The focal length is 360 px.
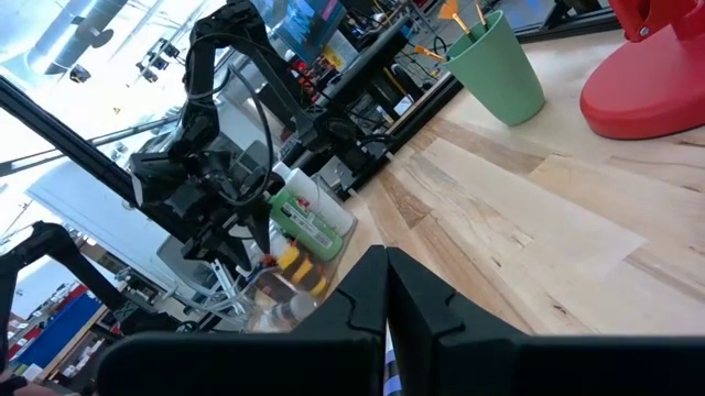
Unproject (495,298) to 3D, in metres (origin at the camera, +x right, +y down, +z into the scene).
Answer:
(0.117, 0.081, 0.296)

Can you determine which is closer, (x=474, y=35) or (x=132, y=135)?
(x=474, y=35)

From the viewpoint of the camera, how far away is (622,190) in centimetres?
27.8

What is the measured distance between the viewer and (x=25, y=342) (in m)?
2.54

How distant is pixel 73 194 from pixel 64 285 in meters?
0.87

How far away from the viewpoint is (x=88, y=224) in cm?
337.6

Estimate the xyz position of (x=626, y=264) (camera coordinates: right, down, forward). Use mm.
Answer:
(181, 43, 237)

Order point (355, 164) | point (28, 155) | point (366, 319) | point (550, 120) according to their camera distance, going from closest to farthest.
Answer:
point (366, 319) → point (550, 120) → point (355, 164) → point (28, 155)

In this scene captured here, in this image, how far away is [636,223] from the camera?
25.1 centimetres

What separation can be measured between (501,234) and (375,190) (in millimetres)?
348

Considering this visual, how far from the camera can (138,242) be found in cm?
351.2

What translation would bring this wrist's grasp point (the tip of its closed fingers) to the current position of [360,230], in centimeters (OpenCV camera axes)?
(0.0, 3.1, 48.4)

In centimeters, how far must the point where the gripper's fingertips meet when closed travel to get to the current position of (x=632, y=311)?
19.5

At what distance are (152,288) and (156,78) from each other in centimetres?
253.5

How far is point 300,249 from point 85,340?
126.75 inches

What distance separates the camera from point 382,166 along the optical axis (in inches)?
29.01

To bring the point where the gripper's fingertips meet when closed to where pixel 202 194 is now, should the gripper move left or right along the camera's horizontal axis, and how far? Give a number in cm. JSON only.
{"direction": "left", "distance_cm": 21.5}

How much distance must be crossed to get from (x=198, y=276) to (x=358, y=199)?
2834mm

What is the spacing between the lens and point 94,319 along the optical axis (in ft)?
9.22

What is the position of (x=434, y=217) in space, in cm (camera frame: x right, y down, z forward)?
(10.2, 2.1, 45.5)

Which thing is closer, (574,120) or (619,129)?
(619,129)

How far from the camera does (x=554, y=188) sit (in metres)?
0.34

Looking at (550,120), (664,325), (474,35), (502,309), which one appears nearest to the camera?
(664,325)

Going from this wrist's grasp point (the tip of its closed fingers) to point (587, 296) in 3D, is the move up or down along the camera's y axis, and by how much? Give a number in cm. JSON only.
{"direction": "down", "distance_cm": 4.6}

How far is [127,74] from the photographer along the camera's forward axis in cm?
422.1

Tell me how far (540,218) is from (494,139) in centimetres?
19.0

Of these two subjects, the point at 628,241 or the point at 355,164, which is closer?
the point at 628,241
